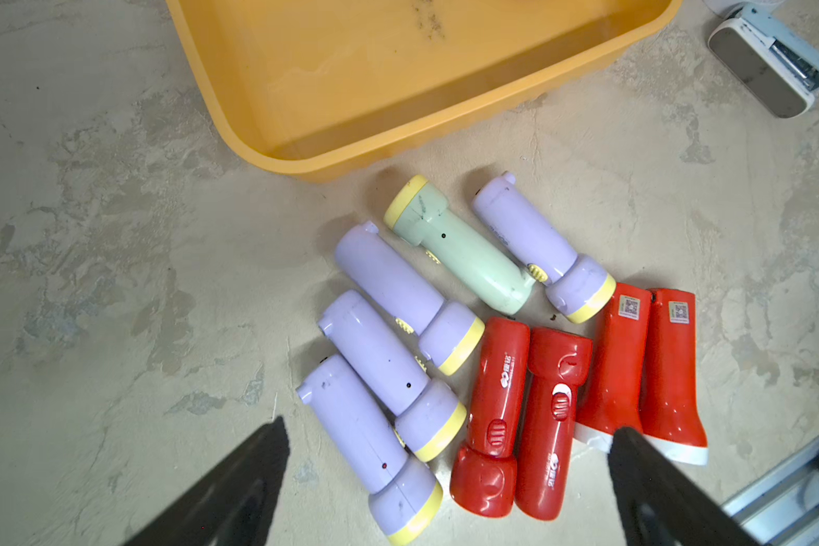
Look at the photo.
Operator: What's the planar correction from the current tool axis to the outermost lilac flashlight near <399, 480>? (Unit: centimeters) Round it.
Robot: The gripper should go 3 cm left and 14 cm down.
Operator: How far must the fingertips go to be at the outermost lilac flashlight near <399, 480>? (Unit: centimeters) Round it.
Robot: About 16 cm straight-line.
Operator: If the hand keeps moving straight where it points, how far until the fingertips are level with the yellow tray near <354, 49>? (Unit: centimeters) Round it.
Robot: Approx. 28 cm.
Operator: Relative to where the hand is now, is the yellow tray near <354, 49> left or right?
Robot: Left.
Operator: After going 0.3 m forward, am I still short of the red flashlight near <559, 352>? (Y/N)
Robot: N.
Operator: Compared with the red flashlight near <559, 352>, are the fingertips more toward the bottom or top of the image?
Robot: The fingertips are closer to the bottom edge than the red flashlight near <559, 352>.
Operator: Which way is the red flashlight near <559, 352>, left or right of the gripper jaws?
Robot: I'm going with right.
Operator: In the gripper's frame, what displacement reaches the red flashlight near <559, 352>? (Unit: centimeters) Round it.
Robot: In the end effector's own frame, reaching the red flashlight near <559, 352> takes a move of 7 cm right, 8 cm down and 13 cm forward.
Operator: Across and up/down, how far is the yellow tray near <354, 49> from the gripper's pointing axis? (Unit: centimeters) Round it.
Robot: To center the yellow tray near <354, 49> on the tool axis, the gripper moves 8 cm left and 9 cm up.
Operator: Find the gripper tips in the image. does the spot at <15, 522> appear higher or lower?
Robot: In the image, the spot at <15, 522> appears lower than the gripper tips.
